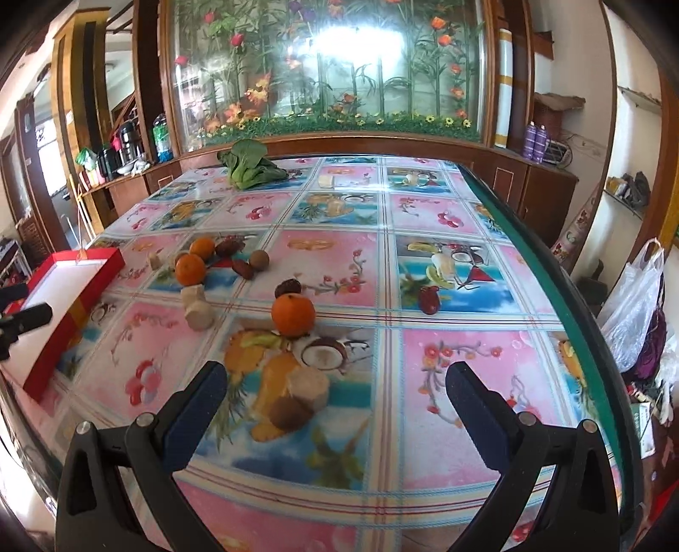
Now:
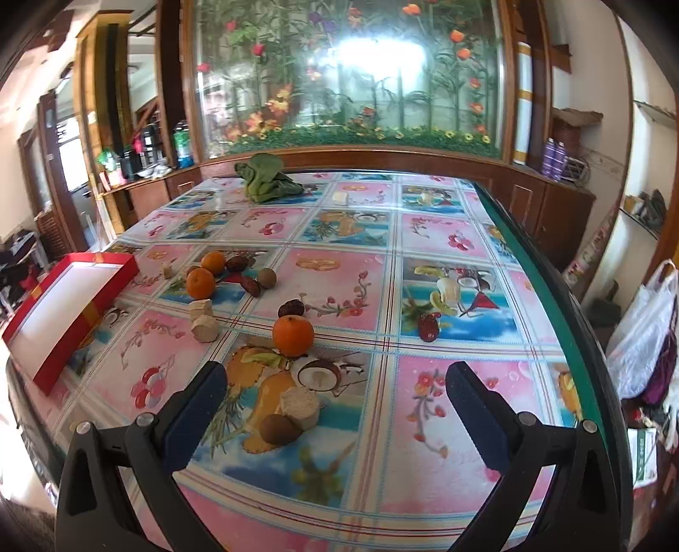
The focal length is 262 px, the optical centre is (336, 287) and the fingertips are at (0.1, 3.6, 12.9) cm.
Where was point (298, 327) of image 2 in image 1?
[298, 304]
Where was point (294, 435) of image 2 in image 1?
[304, 417]
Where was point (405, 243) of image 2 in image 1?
[396, 221]
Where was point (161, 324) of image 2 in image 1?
[152, 315]
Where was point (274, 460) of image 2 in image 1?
[286, 447]
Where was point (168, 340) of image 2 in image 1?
[160, 331]
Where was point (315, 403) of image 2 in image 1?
[324, 381]
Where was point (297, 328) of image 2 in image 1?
[297, 306]
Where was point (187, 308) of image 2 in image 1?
[178, 296]
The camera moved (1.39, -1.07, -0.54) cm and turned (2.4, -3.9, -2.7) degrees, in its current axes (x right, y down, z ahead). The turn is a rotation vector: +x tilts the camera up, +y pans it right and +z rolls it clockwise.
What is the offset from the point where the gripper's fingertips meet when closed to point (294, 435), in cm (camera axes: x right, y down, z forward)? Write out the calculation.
Match in image 1: (304, 417)
Lens distortion: too large to triangulate
Depth ≈ 14.5 cm
Right of the camera ≈ -2.7 cm
Down from the camera ≈ 9.4 cm
From the fingertips = (right, down, depth) - fingertips = (-2.7, 9.4, 14.5) - (0.1, 3.6, 12.9) = (-2.8, 5.8, 1.6) cm
Would the fingertips close on that exact spot? no
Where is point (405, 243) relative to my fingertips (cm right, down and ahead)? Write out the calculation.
Match in image 1: (396, 221)
Lens distortion: small
With the camera's turn undone = (396, 221) rotated by (-2.4, 3.9, 2.7) degrees = (417, 235)
Disparity in x = 417 - 405 = 12 px
Pixels from centre = 417 - 336 = 81 px
Depth = (focal length × move right - pixels from centre × move ahead) / disparity = (262 × 1.39 - 81 × (-0.54)) / 12 = (364.18 - (-43.74)) / 12 = 407.92 / 12 = 34.0 cm
Right of the camera ≈ 9.3 cm
Down from the camera ≈ -5.8 cm
From the fingertips = (right, down, depth) - fingertips = (9.3, -5.8, 34.0) - (0.1, 3.6, 12.9) = (9.2, -9.4, 21.1) cm
Would the fingertips close on that exact spot? no
